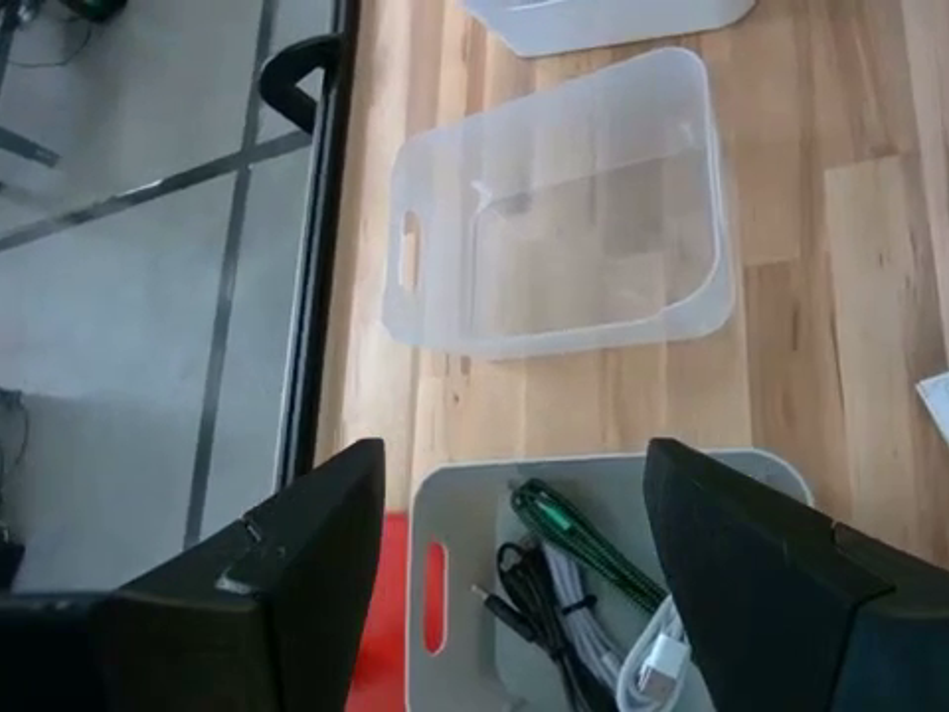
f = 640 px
wrist-cam vertical offset from the gripper's centerline to the green pen at (590, 548) ... down by 15.6cm
the green pen at (590, 548) L-R distance from jaws ... right by 5.3cm
remaining stroke from the gripper tips to the green pen at (590, 548) ... 19.2cm
